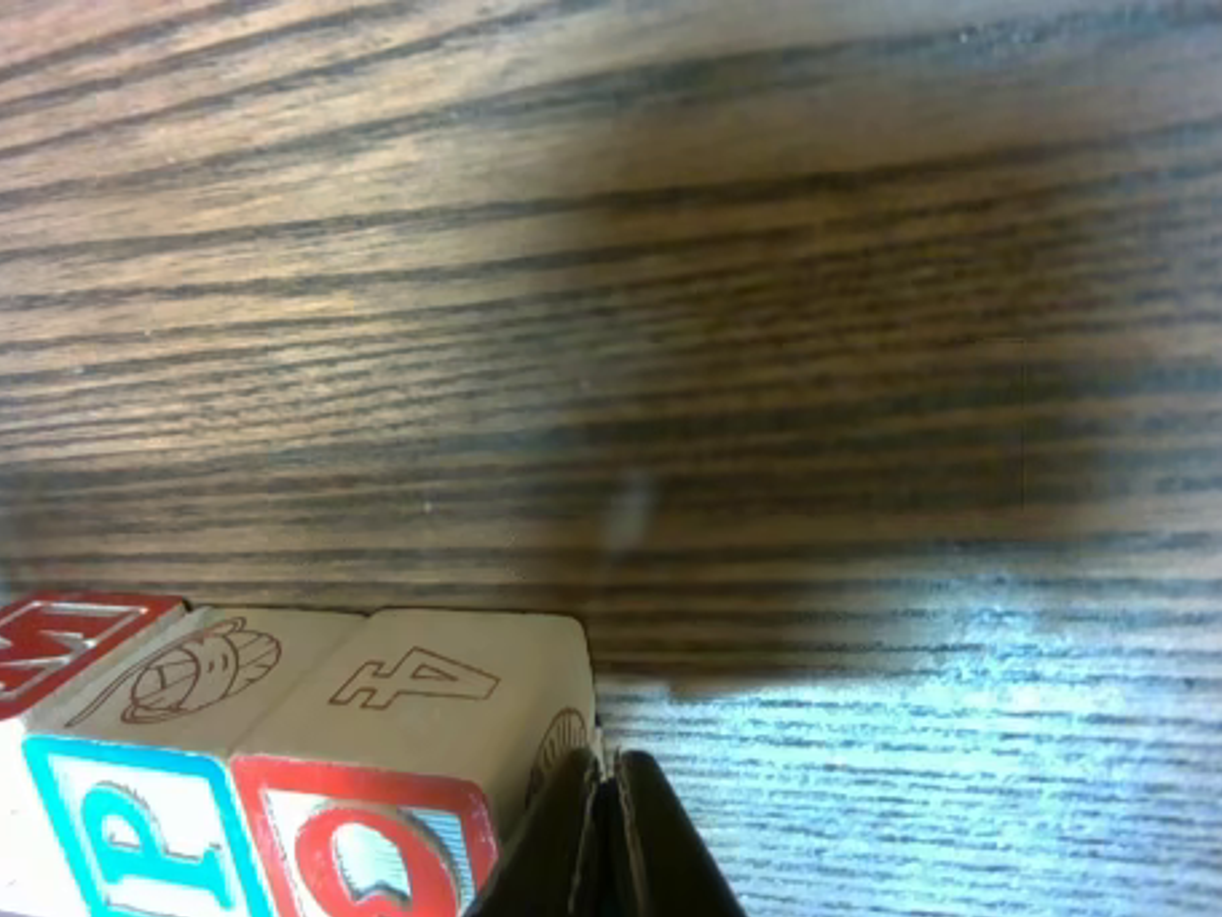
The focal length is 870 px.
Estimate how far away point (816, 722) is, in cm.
10.2
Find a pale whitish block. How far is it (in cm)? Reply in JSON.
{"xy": [392, 762], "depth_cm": 8.4}
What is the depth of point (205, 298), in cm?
10.5
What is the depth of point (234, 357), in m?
0.107
